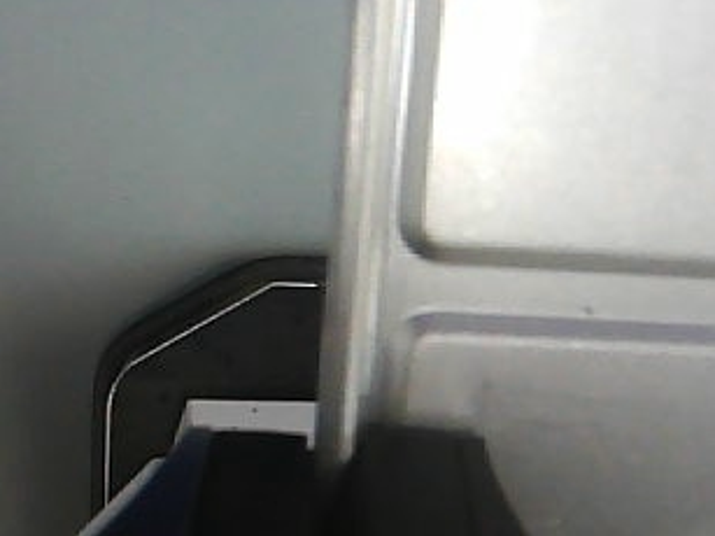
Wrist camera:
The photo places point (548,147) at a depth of fourteen centimetres.
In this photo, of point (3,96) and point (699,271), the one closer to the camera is point (699,271).
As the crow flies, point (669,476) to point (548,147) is five centimetres.
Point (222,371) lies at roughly one hundred ten centimetres from the camera.
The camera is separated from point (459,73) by thirteen centimetres.
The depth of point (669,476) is fifteen centimetres.
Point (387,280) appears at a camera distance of fourteen centimetres.
